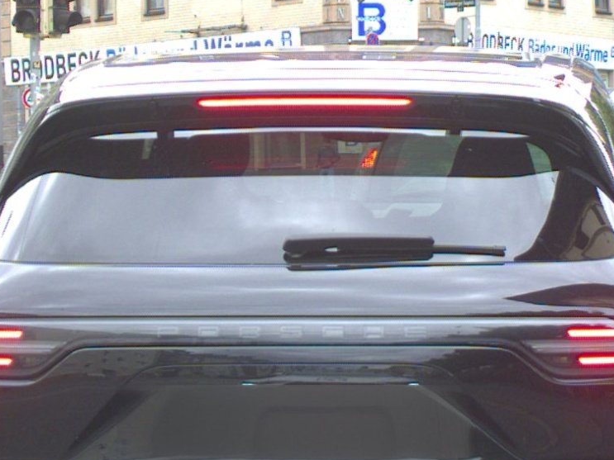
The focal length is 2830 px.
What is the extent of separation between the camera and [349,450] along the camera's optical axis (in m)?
5.59

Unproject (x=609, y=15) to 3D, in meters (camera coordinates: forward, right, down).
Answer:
(75.55, 8.10, -5.70)

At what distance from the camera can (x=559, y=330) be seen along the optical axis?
5.58 metres

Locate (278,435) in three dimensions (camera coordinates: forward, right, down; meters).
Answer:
(5.54, -0.05, 0.40)

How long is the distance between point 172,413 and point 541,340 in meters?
0.74

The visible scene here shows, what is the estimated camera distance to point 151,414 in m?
5.57

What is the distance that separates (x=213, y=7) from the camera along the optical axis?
242 ft

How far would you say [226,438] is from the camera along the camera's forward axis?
223 inches

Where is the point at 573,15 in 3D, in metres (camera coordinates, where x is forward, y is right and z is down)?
(73.79, 6.97, -5.58)

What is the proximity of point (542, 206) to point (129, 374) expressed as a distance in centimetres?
89

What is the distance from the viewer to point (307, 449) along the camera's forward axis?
557 cm

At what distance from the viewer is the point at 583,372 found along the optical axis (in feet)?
18.4

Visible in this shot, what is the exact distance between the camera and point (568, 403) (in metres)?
5.55

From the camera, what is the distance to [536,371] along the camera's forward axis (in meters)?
5.52
